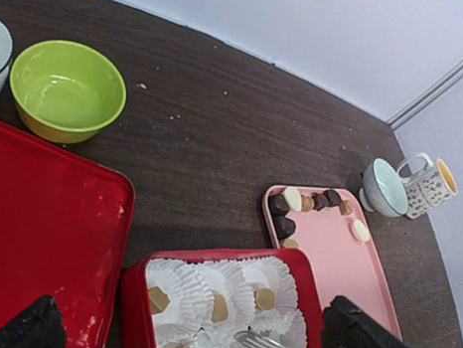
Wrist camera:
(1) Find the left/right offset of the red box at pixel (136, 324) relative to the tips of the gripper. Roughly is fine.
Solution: From here, 4 cm to the left.
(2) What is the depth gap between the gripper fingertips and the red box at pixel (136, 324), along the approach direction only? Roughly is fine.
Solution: About 8 cm along the axis.
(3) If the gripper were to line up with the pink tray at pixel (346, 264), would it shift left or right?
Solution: From what I can see, right.
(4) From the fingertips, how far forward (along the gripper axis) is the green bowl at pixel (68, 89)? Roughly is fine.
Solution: About 27 cm.
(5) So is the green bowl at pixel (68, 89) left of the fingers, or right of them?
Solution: I'm going with left.
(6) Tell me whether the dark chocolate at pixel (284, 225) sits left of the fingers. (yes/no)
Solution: no
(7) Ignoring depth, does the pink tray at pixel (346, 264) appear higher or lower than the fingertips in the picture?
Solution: The pink tray at pixel (346, 264) is higher in the picture.
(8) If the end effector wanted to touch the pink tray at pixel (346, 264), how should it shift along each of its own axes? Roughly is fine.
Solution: The fingertips will meet the pink tray at pixel (346, 264) after a gripper-frame move of 22 cm to the right, 24 cm down and 26 cm forward.
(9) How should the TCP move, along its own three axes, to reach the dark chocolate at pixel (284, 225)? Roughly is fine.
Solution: Go 11 cm to the right, 16 cm down and 25 cm forward.
